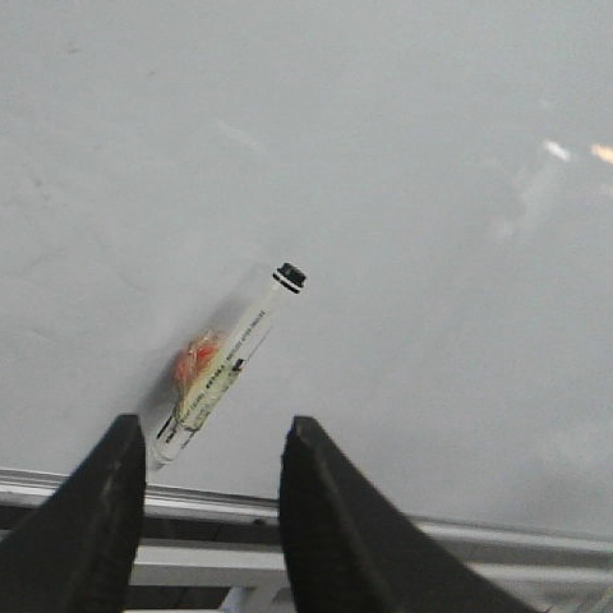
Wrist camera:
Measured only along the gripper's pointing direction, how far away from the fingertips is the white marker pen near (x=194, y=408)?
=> Along where the gripper points, the separation between its tips and the white marker pen near (x=194, y=408) is 17.1 centimeters.
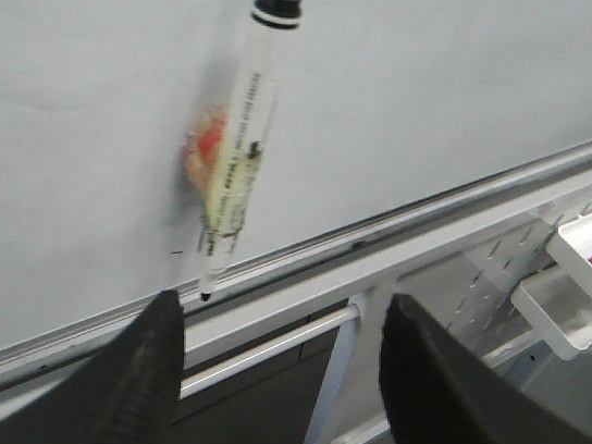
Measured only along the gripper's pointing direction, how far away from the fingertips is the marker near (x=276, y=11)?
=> Along where the gripper points, the separation between its tips and the marker near (x=276, y=11) is 6.8 centimeters.
